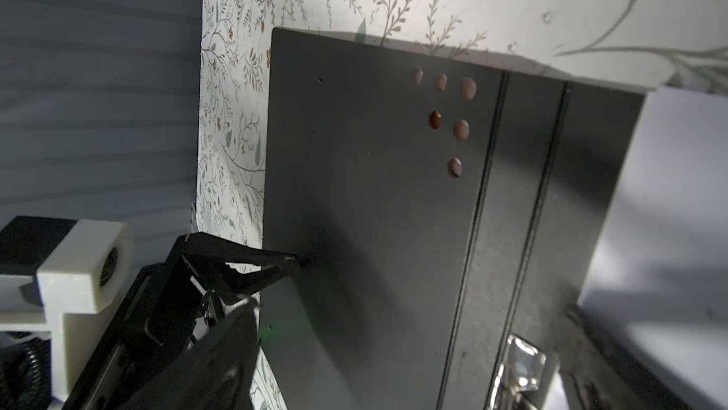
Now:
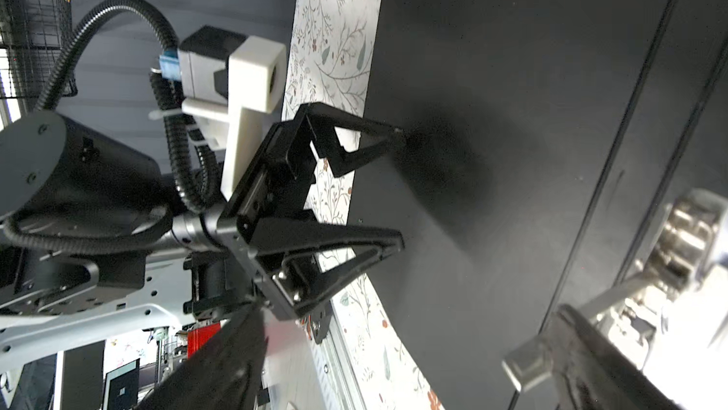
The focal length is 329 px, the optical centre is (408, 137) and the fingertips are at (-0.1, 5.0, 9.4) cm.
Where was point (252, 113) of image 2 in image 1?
[79, 317]
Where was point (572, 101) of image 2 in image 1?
[419, 270]
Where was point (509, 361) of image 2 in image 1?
out of view
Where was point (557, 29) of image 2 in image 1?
[401, 194]
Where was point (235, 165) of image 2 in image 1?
[67, 367]
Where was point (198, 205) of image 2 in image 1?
out of view
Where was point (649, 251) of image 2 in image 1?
out of view
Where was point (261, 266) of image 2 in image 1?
out of view
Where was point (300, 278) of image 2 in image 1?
out of view
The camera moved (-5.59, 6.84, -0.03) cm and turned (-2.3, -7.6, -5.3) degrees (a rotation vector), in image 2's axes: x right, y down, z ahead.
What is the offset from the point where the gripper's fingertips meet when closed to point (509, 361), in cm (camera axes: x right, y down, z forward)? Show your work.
Same point in image 1: out of view, so can't triangulate
Depth ~ 10.6 cm
Right of the camera ~ 3.3 cm
Down from the camera ~ 6.8 cm
Offset = (right, down, depth) - fingertips = (3.3, 6.8, 10.6) - (-0.1, 5.0, 9.4) = (3.4, 1.8, 1.2) cm
If I closed now, would that point be between the fingertips? no
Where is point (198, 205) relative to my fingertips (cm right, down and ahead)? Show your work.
Same point in image 1: out of view, so can't triangulate
Depth ~ 19.1 cm
Right of the camera ~ -12.2 cm
Down from the camera ~ 3.7 cm
Offset = (right, down, depth) - fingertips = (-12.2, 3.7, 19.1) - (-0.1, 5.0, 9.4) = (-12.1, -1.3, 9.7) cm
If I closed now, would that point be between the fingertips? no
